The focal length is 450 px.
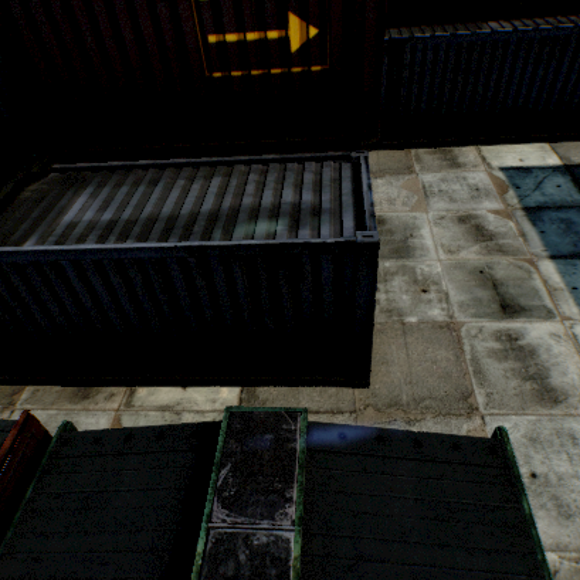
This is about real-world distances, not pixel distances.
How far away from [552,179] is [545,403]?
24.5 feet

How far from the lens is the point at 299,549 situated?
2272 millimetres

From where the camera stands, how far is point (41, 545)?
8.87ft

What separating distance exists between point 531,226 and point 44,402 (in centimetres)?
1094

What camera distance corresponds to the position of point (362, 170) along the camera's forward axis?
23.2 ft

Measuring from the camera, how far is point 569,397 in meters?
7.17

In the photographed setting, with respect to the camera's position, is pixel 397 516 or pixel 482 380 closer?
pixel 397 516

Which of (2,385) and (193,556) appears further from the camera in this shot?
(2,385)

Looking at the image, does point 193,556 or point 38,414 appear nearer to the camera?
point 193,556

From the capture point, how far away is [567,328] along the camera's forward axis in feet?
27.1

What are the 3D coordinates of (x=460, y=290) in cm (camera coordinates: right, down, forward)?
(349, 4, 928)

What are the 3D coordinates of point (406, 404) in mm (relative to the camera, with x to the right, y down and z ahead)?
(1911, 1910, 7326)

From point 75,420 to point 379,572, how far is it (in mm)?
6737

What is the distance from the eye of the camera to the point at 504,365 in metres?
7.77

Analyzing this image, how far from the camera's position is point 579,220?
10.7m

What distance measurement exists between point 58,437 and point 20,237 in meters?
4.38

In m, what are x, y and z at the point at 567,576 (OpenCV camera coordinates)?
(3.40, 3.51, 5.31)

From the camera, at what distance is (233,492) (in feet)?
8.32

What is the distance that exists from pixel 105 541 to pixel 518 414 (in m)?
6.45

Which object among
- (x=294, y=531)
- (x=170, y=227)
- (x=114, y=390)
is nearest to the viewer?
(x=294, y=531)

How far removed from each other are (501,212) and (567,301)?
3255mm

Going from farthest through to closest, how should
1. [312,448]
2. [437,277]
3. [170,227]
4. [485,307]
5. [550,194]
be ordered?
[550,194] → [437,277] → [485,307] → [170,227] → [312,448]

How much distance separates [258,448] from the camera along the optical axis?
2733 mm
